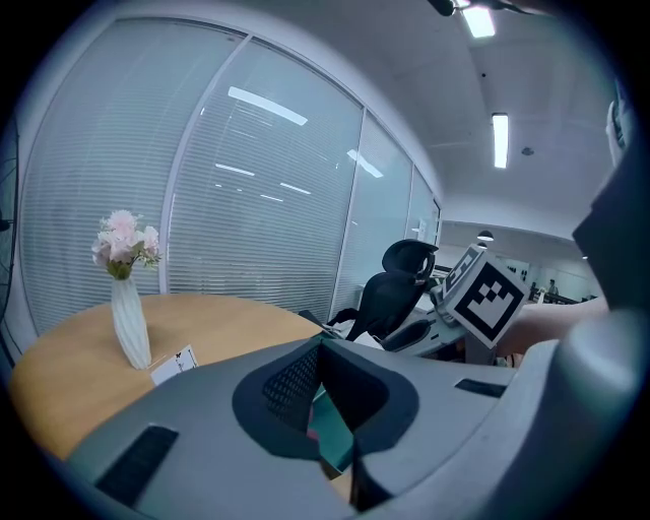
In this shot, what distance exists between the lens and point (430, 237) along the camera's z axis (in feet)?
9.271

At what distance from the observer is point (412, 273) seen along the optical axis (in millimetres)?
648

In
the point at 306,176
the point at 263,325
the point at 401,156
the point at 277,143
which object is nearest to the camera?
the point at 263,325

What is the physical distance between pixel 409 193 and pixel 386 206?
701 mm

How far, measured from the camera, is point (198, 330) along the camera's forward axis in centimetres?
39.1

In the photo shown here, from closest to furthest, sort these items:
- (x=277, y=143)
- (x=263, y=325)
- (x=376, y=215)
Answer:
1. (x=263, y=325)
2. (x=277, y=143)
3. (x=376, y=215)

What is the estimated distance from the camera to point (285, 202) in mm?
850

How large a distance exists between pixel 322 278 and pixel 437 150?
352.1 cm

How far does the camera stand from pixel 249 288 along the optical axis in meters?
0.808

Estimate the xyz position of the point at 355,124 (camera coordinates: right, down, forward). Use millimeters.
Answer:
(260, -1169, 1049)

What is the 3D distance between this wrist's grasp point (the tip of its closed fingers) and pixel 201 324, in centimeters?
56.8

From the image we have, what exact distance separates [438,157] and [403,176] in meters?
2.084

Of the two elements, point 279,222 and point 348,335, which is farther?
point 279,222

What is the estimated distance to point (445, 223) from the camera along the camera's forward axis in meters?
3.374

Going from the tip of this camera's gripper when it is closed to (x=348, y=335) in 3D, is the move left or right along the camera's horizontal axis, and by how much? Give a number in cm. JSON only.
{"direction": "right", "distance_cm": 10.4}

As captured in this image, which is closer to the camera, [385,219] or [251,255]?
[251,255]

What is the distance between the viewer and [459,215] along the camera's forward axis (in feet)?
9.787

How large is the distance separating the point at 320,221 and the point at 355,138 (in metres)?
0.815

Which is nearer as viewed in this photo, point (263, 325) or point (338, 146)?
point (263, 325)

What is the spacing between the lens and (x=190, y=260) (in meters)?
0.595

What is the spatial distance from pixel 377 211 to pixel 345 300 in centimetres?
90.2

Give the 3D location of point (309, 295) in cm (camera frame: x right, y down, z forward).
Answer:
(-11.9, 25.3, 109.0)

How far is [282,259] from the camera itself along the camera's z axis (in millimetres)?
909

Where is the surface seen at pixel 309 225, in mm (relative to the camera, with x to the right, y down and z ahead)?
(-107, -224, 982)

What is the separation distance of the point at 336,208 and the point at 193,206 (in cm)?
88.8

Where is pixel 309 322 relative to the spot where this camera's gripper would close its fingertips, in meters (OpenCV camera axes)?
(-0.078, 0.213, 0.516)

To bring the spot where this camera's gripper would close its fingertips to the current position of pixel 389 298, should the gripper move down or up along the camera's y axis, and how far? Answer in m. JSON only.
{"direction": "down", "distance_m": 0.116}
